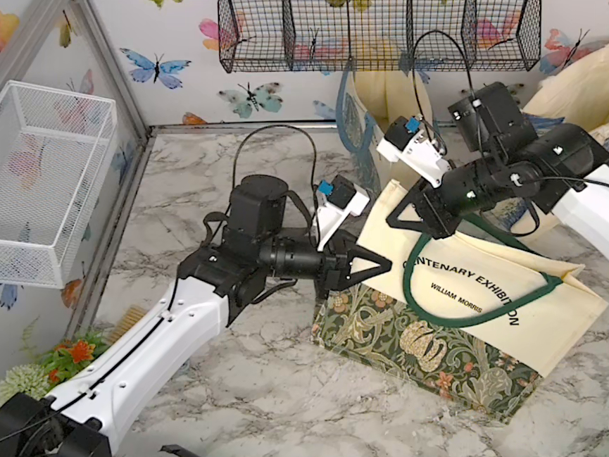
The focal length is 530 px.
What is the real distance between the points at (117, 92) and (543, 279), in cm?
95.1
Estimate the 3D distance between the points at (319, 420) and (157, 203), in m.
0.561
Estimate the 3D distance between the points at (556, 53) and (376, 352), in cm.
75.2
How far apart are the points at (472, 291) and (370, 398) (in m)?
0.273
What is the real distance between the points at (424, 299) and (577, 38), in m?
0.683
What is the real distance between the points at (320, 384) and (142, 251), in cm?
44.3
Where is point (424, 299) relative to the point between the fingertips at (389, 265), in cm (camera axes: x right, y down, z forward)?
5.0, 5.3, 3.1
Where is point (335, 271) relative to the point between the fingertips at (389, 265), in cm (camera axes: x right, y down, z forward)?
-6.9, -0.4, -6.6
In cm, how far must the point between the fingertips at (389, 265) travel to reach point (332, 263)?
10.3
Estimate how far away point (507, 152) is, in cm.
55.9
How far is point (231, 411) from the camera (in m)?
0.845
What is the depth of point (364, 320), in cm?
72.2
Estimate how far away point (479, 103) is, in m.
0.565
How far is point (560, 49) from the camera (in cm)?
111.9
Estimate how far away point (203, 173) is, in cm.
116.1
